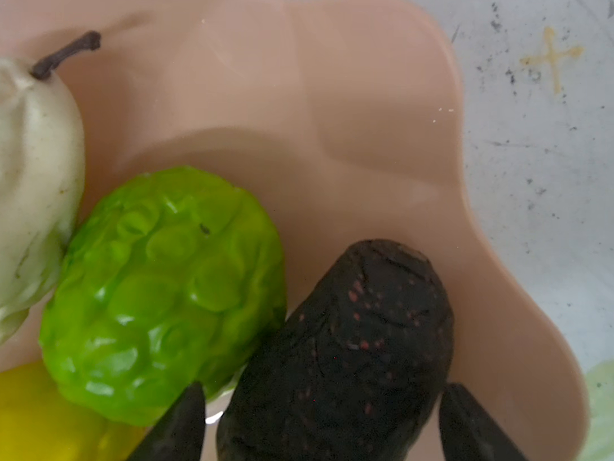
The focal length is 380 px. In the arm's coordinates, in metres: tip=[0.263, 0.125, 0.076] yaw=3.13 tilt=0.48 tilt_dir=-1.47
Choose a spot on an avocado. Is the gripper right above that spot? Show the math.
Avocado: at (338, 346)
Where the gripper would land: (319, 407)
Error right in the picture ≈ 0.005 m
Error up in the picture ≈ 0.014 m
Picture right, in the arm's axes = (cos(yaw), sin(yaw)) = (cos(3.13), sin(3.13)) = (-1.000, 0.012)
Picture up, in the arm's axes = (-sin(yaw), cos(yaw)) = (-0.012, -1.000)
Move = error right * picture right + error up * picture up = 0.005 * (-1.000, 0.012) + 0.014 * (-0.012, -1.000) = (-0.005, -0.014) m
Goal = tip + move = (0.263, 0.125) + (-0.005, -0.014) = (0.258, 0.111) m
Distance to move = sqrt((-0.005)^2 + (-0.014)^2) = 0.015 m
Lined up (within 0.02 m)? 0.015 < 0.02, so yes
